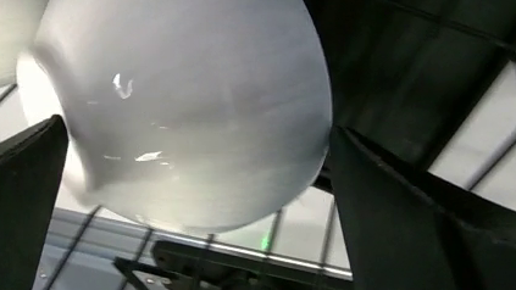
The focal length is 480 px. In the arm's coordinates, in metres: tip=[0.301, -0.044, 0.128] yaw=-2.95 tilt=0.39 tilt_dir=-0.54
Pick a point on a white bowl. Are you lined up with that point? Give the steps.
White bowl: at (176, 55)
Spot straight below the gripper: (197, 132)
Error right in the image ≈ -0.003 m
Error up in the image ≈ 0.032 m
Image right, in the arm's axes = (cos(yaw), sin(yaw)) = (cos(-2.95), sin(-2.95)) = (-0.982, -0.190)
Image up, in the arm's axes = (-sin(yaw), cos(yaw)) = (0.190, -0.982)
Move = error right * image right + error up * image up = -0.003 * (-0.982, -0.190) + 0.032 * (0.190, -0.982) = (0.009, -0.031) m
New position = tip + move = (0.301, -0.044) + (0.009, -0.031) = (0.310, -0.075) m
Length of the move = sqrt(0.009^2 + (-0.031)^2) = 0.032 m
Lined up (within 0.02 m)? 0.032 >= 0.02, so no
